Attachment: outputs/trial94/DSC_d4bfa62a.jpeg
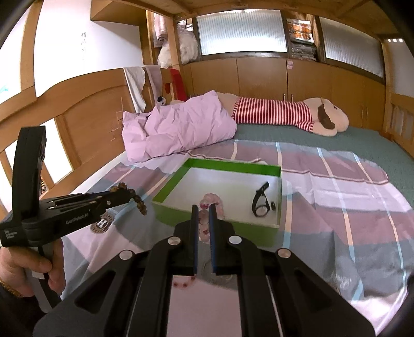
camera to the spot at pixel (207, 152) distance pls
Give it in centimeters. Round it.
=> 68 centimeters.
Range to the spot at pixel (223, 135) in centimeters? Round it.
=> 73 centimeters.
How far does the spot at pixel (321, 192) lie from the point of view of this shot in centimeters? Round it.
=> 37 centimeters.
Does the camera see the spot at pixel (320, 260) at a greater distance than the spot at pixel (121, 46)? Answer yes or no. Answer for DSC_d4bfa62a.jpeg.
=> No.
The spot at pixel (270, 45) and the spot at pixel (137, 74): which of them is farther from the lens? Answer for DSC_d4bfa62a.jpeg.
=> The spot at pixel (270, 45).
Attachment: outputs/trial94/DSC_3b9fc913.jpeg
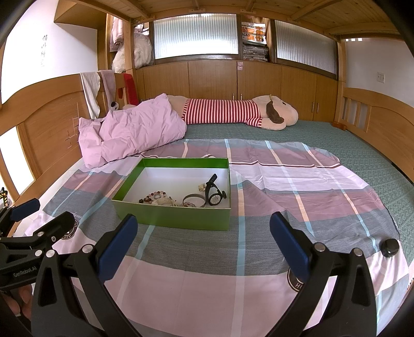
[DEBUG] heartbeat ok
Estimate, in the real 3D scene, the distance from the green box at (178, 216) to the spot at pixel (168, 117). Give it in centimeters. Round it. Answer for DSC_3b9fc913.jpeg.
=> 57 centimeters.
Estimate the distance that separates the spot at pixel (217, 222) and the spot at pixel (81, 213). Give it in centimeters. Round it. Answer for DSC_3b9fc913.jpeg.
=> 40 centimeters.
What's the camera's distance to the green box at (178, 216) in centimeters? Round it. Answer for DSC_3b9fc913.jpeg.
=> 32 centimeters.
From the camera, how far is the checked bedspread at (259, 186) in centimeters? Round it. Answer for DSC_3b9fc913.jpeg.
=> 45 centimeters.
